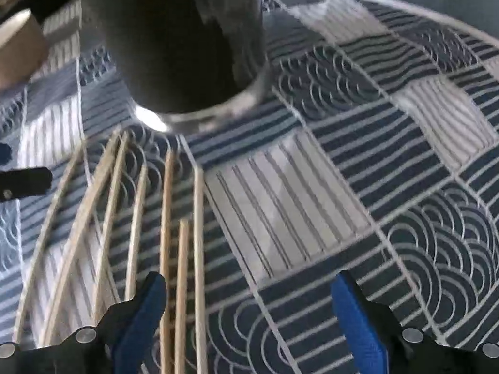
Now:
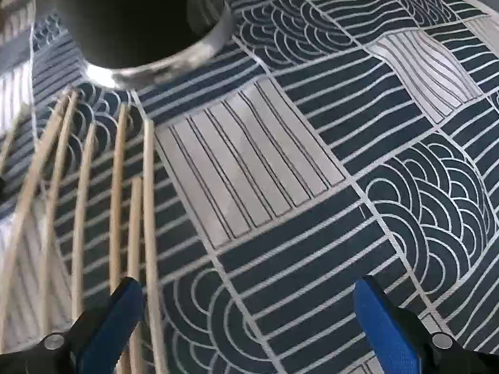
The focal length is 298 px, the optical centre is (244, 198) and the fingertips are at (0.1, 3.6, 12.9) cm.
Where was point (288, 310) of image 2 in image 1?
[317, 338]
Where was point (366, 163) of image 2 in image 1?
[389, 210]
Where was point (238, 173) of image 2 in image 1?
[277, 218]
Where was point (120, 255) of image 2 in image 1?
[171, 285]
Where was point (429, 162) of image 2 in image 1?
[445, 209]
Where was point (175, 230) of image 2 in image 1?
[222, 266]
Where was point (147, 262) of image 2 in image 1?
[196, 293]
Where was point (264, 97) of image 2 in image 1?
[301, 148]
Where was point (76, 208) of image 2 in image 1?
[130, 241]
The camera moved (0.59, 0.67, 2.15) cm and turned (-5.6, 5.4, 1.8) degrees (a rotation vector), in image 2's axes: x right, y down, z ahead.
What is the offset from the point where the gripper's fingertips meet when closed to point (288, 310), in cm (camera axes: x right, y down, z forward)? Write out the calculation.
Match in image 1: (317, 338)
Lens distortion: too large to triangulate
Depth by eye ~ 11.9 cm
Right of the camera ~ 1.9 cm
Down from the camera ~ 4.7 cm
Offset = (right, down, depth) - fingertips = (1.9, 4.7, 11.9) - (0.1, 3.6, 12.9) = (1.8, 1.1, -1.0) cm
Between the fingers? yes
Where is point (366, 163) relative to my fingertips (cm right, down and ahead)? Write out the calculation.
Match in image 1: (389, 210)
Lens distortion: too large to triangulate
Depth by eye ~ 14.0 cm
Right of the camera ~ 6.1 cm
Down from the camera ~ -1.8 cm
Offset = (right, down, depth) - fingertips = (6.1, -1.8, 14.0) - (0.1, 3.6, 12.9) = (6.0, -5.4, 1.1) cm
Between the fingers? no
